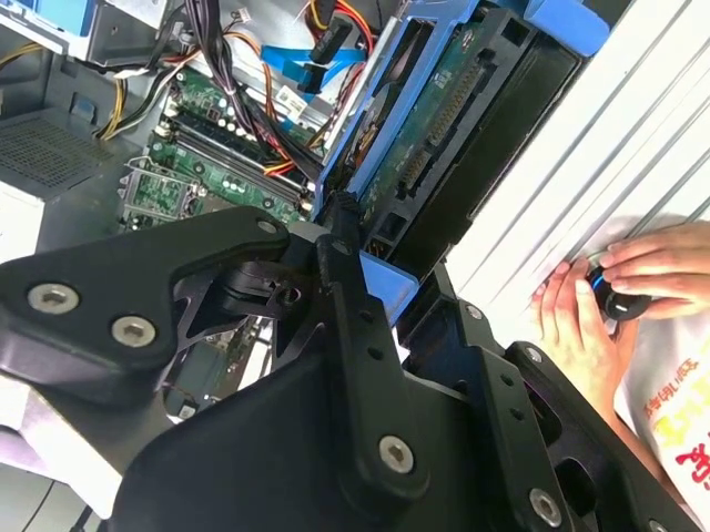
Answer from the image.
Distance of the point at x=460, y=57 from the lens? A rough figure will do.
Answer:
11 cm
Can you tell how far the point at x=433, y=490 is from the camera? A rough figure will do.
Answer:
7 cm
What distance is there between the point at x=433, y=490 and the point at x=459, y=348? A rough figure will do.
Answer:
4 cm
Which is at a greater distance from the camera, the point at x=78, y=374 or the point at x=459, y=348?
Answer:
the point at x=459, y=348
